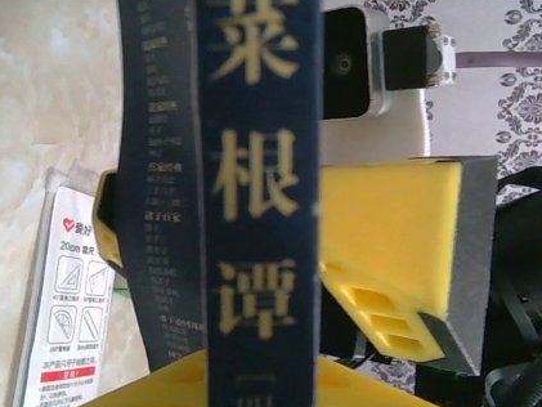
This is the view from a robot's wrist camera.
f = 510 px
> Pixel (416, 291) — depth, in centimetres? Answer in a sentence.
From the viewpoint of this photo, pixel (416, 291) is 10.8 centimetres away.
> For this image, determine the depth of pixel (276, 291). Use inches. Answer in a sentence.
From where the picture was taken, pixel (276, 291) is about 1.9 inches away.
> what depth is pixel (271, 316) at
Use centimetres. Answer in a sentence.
From the viewpoint of this photo, pixel (271, 316) is 5.0 centimetres away.
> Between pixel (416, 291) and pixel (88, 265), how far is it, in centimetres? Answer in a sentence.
Measured in 3D, the distance from pixel (88, 265) to pixel (416, 291) is 30.1 centimetres.
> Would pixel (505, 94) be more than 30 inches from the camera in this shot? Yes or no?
No.
